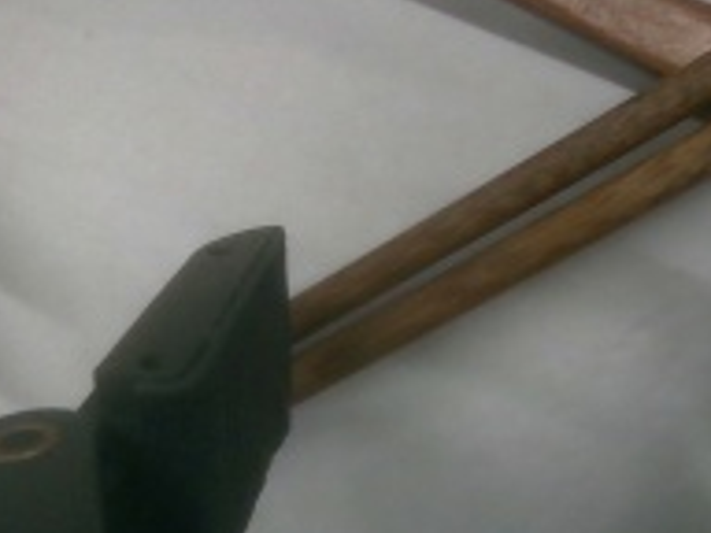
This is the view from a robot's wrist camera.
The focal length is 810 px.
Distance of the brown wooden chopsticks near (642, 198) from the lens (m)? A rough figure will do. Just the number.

0.10

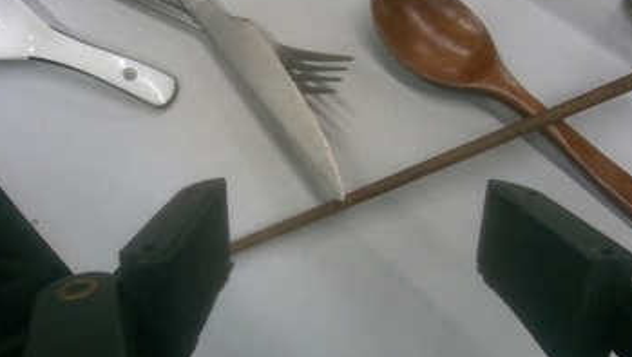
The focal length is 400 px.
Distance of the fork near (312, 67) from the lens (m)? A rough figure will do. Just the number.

0.19

